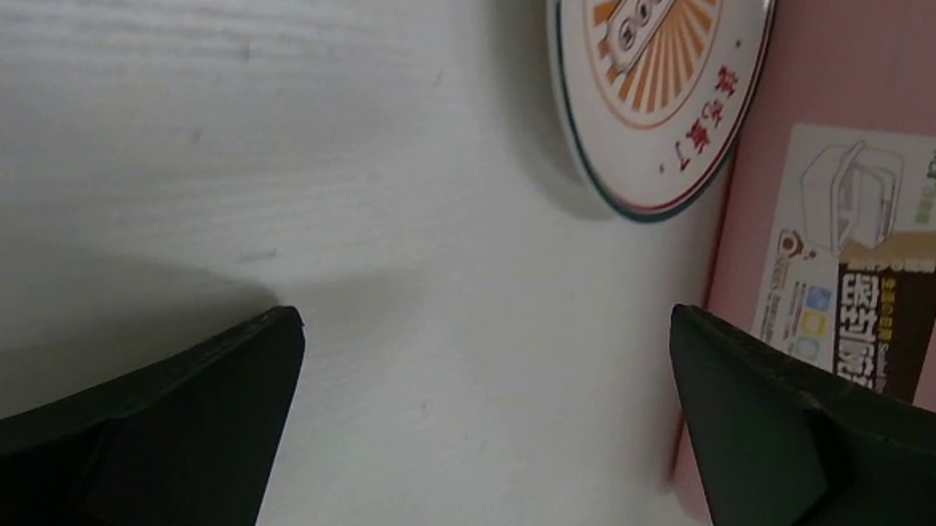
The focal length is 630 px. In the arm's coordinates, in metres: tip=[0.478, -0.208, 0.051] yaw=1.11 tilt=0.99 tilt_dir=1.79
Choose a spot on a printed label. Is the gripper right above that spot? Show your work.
Printed label: at (871, 202)
Where the gripper would land: (386, 283)
Error right in the image ≈ 0.228 m
Error up in the image ≈ -0.011 m (measured in the arm's xy plane; from this camera angle, the point appears above the landing spot)
Image right, in the arm's axes = (cos(yaw), sin(yaw)) = (cos(1.11), sin(1.11)) = (0.445, 0.896)
Image up, in the arm's axes = (-sin(yaw), cos(yaw)) = (-0.896, 0.445)
Move = error right × image right + error up × image up = 0.228 × (0.445, 0.896) + (-0.011) × (-0.896, 0.445) = (0.111, 0.199) m
Target = tip + move = (0.478, -0.208) + (0.111, 0.199) = (0.589, -0.009) m
Length of the move = √(0.111² + 0.199²) = 0.228 m
Lined up (within 0.02 m)? 0.228 ≥ 0.02, so no
